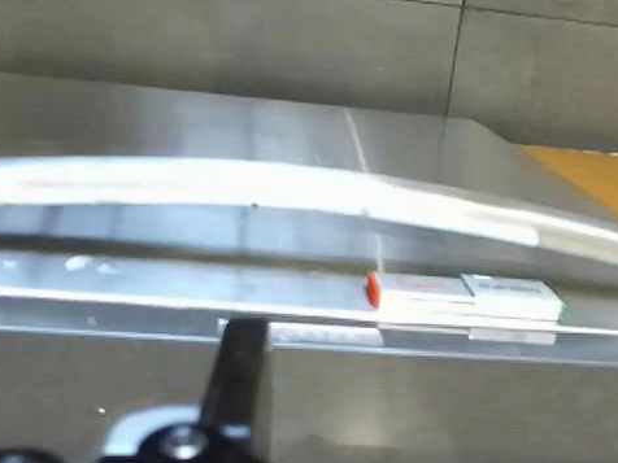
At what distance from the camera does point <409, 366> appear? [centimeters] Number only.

44.0

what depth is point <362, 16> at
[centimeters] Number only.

128.1

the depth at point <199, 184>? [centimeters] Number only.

49.9

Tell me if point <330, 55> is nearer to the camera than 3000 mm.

Yes

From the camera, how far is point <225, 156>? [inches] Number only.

32.1

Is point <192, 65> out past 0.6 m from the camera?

Yes

